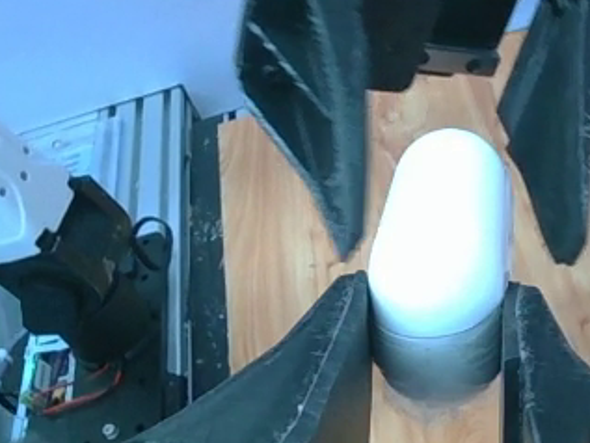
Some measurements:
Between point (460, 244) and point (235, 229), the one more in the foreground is point (460, 244).
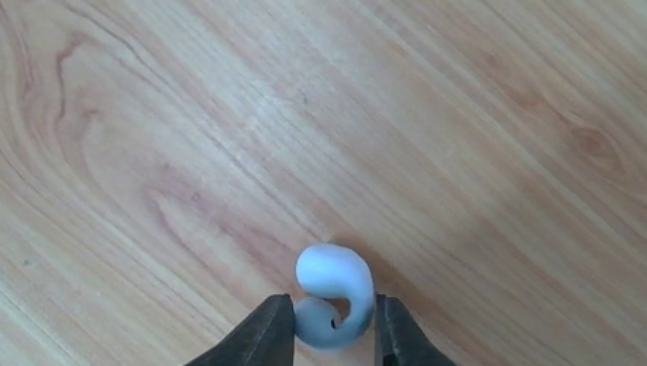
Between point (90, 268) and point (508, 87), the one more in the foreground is point (508, 87).
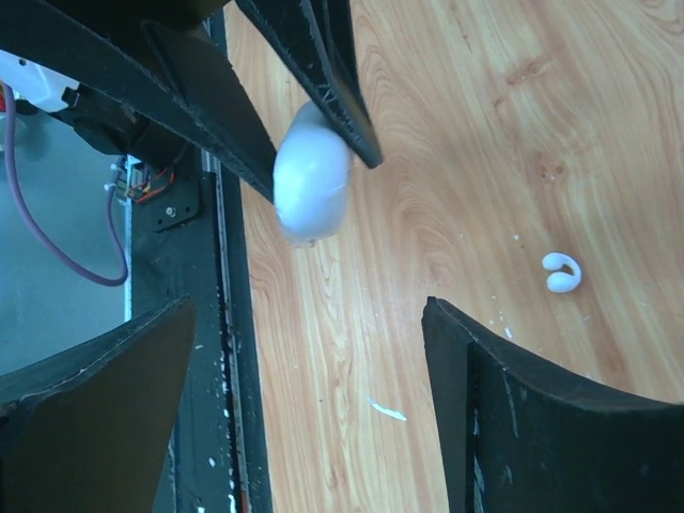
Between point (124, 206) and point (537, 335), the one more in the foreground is point (537, 335).
